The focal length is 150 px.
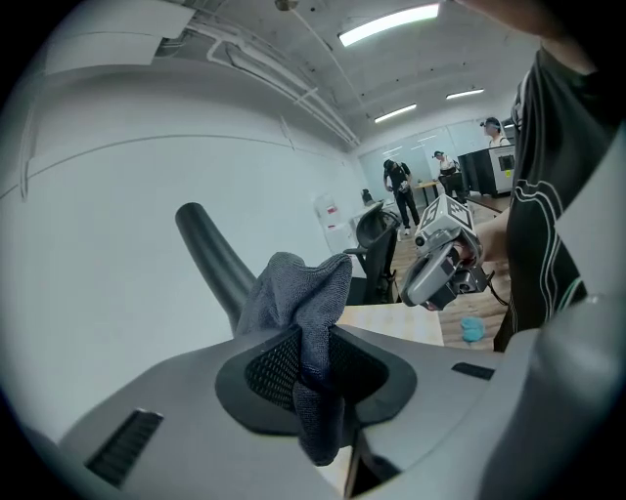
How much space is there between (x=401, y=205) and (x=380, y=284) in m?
2.449

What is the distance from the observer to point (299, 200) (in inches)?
67.29

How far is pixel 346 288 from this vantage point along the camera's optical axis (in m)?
0.104

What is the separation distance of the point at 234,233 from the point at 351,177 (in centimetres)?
400.1

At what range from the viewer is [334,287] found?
0.330 feet

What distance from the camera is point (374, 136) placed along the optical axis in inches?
151.49

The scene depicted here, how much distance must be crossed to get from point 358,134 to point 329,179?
3.079 meters

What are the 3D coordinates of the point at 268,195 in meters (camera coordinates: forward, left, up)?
(1.323, 0.409, 0.526)

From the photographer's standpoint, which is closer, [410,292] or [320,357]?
[320,357]

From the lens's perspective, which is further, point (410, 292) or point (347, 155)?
point (347, 155)

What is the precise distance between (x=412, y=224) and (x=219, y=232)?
3520 millimetres

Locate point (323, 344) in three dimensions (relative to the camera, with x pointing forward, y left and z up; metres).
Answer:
(0.092, -0.008, -0.065)

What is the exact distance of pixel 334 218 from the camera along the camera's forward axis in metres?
1.926

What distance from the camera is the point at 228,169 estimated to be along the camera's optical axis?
1.017m

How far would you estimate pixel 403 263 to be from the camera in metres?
2.075

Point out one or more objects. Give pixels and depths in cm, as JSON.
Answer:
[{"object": "lamp stem", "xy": [213, 256], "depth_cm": 13.6}, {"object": "cloth", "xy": [298, 297], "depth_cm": 9.9}]

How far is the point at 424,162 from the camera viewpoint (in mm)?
3504

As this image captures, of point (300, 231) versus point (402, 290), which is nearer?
point (402, 290)
